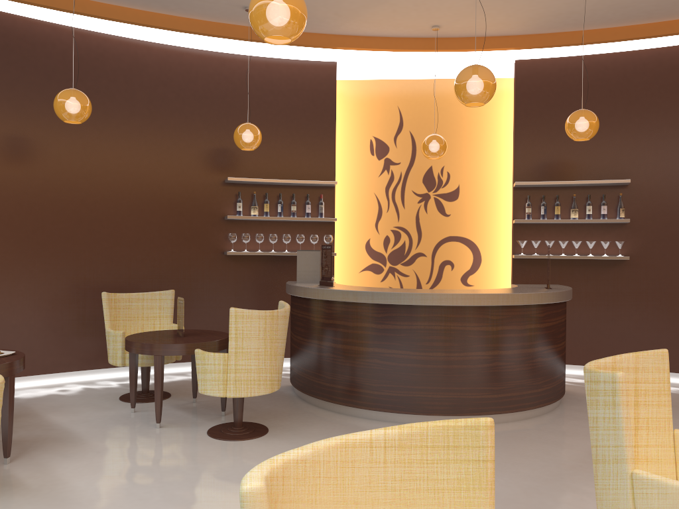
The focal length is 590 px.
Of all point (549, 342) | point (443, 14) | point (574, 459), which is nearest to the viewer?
point (574, 459)

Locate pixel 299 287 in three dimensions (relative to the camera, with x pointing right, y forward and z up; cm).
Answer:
(-38, 552, -31)

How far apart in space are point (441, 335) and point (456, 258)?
333 centimetres

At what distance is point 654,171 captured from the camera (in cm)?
673

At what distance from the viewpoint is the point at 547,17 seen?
6.39 metres

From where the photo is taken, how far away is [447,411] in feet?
15.8

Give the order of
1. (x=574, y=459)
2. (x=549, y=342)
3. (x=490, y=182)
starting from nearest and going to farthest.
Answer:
1. (x=574, y=459)
2. (x=549, y=342)
3. (x=490, y=182)

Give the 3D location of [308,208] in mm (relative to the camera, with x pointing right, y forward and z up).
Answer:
(-384, 7163, 561)

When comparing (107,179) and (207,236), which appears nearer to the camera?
(107,179)

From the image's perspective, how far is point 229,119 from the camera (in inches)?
279

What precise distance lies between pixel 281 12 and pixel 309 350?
10.9 feet

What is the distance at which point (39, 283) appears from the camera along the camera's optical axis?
614 centimetres

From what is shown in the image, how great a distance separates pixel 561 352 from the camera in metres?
5.45

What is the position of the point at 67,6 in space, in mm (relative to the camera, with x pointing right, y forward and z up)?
(-2767, 5978, 2525)

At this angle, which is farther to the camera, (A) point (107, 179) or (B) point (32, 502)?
(A) point (107, 179)

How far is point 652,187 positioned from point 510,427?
143 inches

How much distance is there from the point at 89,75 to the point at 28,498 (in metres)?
4.60

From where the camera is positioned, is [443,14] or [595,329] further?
[595,329]

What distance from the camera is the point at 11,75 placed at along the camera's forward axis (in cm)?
596

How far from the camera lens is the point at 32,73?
19.9 feet

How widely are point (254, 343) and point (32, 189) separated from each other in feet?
11.1

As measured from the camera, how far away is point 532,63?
716 cm

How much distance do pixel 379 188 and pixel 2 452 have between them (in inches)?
217
